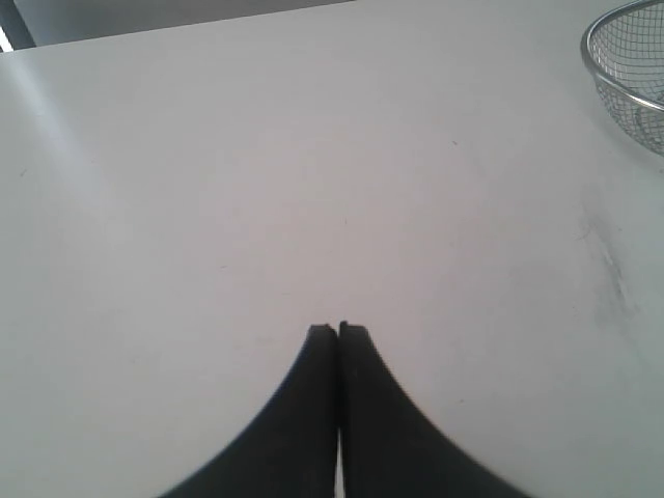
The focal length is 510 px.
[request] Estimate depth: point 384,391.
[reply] 8.6 cm
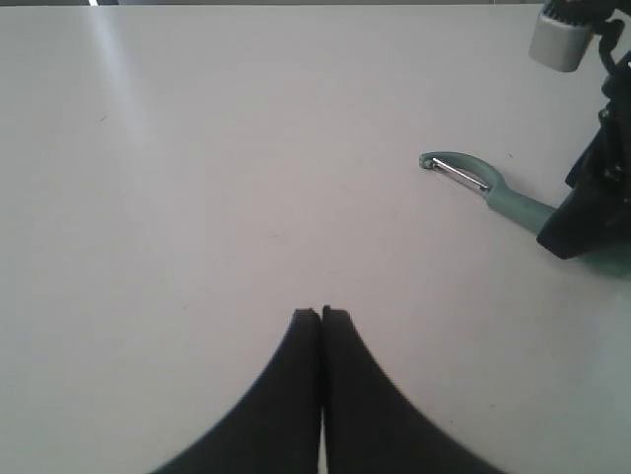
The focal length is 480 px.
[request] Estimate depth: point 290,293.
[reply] 29.2 cm
